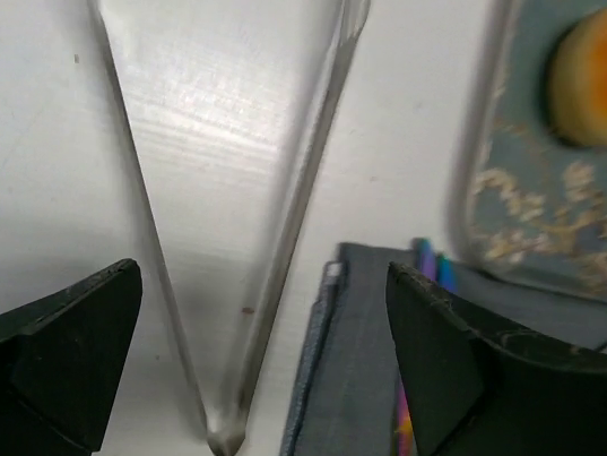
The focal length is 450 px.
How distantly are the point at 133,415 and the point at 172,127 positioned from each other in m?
0.15

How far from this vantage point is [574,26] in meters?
0.29

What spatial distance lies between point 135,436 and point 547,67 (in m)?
0.32

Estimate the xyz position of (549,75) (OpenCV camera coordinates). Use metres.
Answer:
(0.154, -0.095, 0.283)

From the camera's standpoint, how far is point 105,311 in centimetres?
11.8

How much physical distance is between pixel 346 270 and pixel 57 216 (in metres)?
0.15

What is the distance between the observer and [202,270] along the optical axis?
0.23m

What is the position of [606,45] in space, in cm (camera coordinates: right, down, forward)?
(17.1, -10.3, 25.8)

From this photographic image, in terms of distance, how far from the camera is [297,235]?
0.796 ft

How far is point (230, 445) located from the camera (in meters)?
0.24

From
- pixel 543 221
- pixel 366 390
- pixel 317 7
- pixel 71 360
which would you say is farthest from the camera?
pixel 543 221

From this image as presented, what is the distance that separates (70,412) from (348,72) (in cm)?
20.6

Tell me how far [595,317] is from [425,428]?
0.28 metres

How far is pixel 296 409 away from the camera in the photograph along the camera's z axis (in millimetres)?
248

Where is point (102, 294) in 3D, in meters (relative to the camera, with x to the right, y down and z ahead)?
(-0.054, 0.018, 0.116)

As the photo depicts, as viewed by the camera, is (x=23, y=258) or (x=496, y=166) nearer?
(x=23, y=258)

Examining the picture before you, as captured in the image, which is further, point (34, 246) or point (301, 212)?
point (301, 212)

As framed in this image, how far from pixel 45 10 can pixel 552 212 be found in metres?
0.31

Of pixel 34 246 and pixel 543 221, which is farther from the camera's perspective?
pixel 543 221

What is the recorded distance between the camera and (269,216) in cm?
23.6

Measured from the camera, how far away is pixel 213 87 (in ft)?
0.71

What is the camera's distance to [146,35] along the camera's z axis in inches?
8.02

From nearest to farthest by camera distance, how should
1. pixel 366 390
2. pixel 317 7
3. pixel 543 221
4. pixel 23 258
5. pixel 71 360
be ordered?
pixel 71 360 → pixel 23 258 → pixel 317 7 → pixel 366 390 → pixel 543 221
